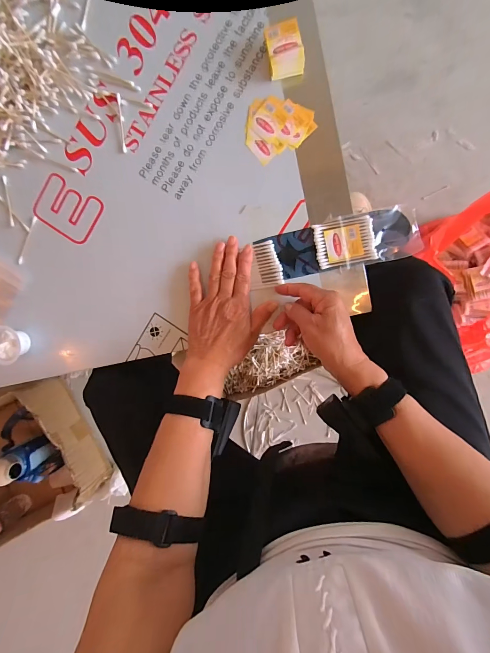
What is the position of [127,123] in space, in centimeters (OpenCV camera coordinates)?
(-15.6, -27.1, 39.7)

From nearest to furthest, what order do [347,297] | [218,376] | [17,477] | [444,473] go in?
1. [444,473]
2. [218,376]
3. [347,297]
4. [17,477]

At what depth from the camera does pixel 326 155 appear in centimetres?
37.7

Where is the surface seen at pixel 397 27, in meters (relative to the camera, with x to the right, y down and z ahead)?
(0.386, -0.758, 0.757)

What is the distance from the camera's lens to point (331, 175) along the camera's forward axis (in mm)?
378

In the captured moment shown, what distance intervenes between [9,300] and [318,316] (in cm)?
44.9

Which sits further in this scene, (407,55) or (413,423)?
(407,55)

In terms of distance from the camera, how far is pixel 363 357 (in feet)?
1.033

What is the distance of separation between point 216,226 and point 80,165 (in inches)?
8.17

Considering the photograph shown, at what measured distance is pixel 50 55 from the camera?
0.387 metres

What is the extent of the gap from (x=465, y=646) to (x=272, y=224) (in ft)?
1.272

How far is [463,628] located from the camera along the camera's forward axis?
0.155 meters

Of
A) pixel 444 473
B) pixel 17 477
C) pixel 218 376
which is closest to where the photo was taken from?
pixel 444 473

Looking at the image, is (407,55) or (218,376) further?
(407,55)

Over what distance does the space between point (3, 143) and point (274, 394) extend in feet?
2.469

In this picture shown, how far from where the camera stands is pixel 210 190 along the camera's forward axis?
0.395 metres

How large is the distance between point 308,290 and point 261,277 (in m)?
0.075

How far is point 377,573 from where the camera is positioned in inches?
7.30

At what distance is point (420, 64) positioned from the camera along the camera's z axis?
2.493ft

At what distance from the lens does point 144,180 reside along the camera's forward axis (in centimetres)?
40.2

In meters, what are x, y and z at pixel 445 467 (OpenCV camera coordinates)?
(0.176, 0.124, 0.263)

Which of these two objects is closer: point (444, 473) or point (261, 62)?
point (444, 473)

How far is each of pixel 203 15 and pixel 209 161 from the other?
0.586 ft
